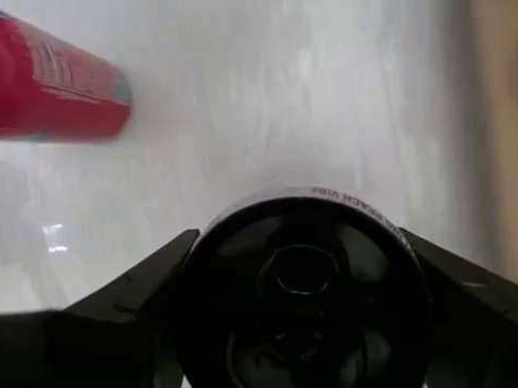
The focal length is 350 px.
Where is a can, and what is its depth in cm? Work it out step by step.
Pixel: (11, 84)
Opposite edges: (22, 135), (24, 21)
Size in pixels = √((24 - 22)² + (135 - 21)²) = 114 px
Physical size ≈ 5.5 cm
Distance from the camera = focal length × physical size / size in pixels = 350 × 5.5 / 114 = 16.9 cm
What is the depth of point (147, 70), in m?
0.26
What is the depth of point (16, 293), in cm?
29.3
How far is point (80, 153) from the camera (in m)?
0.28
